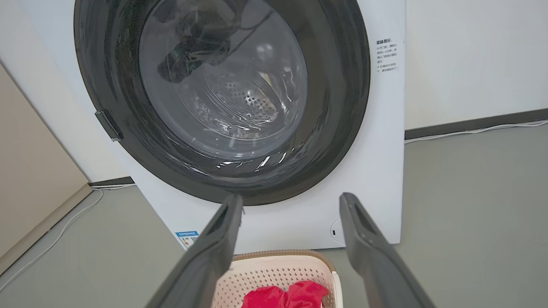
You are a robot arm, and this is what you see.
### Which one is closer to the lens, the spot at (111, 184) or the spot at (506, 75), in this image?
The spot at (506, 75).

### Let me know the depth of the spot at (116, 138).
20.4 in.

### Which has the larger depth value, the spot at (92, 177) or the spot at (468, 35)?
The spot at (92, 177).

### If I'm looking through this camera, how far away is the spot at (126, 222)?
42.7 in.

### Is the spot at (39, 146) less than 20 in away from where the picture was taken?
No.

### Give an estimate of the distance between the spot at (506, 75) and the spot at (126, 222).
62.8 in.

